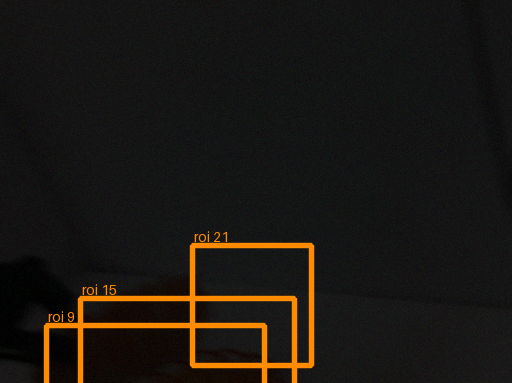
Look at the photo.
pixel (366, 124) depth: 44.1 cm
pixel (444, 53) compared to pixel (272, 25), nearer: Pixel (444, 53)
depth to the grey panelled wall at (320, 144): 48.1 cm
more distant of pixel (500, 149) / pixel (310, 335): Pixel (310, 335)
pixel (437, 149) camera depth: 41.3 cm
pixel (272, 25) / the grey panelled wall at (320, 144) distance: 12.1 cm
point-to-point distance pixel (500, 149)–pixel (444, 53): 8.8 cm
